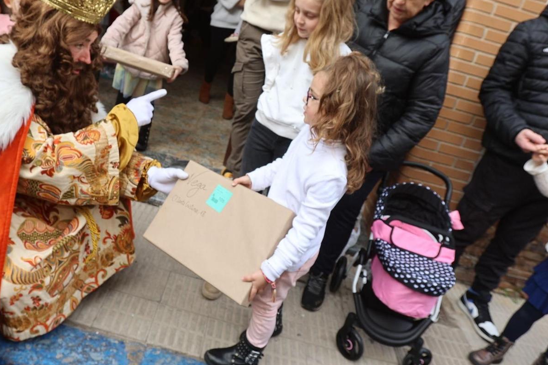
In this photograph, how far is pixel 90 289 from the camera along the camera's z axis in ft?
8.05

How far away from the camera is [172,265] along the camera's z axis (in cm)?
304

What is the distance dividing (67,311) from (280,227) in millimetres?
1220

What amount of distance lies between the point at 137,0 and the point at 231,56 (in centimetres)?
287

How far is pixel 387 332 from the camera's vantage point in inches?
102

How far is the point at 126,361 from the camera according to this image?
2.30m

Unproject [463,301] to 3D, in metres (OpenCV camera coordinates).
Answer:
(1.30, 0.81, 3.43)

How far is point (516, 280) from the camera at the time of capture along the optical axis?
12.6 ft

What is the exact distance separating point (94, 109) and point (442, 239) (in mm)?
1981

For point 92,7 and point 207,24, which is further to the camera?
point 207,24

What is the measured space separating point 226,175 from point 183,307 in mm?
908

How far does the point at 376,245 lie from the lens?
2.61m

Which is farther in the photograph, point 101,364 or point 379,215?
point 379,215

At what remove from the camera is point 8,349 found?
215 centimetres

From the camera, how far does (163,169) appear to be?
222 centimetres

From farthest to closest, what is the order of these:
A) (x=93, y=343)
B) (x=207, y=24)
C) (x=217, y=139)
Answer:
1. (x=207, y=24)
2. (x=217, y=139)
3. (x=93, y=343)

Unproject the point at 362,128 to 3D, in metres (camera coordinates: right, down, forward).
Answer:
(0.38, -0.24, 2.04)

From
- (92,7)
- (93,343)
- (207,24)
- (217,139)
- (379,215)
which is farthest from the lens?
(207,24)

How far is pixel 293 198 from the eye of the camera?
2.18 meters

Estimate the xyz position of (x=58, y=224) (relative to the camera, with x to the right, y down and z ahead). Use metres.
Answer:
(-1.05, 0.20, 2.21)

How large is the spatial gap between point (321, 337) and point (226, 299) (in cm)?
60

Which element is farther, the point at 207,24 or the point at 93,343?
the point at 207,24

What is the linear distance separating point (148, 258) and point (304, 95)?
4.84 ft
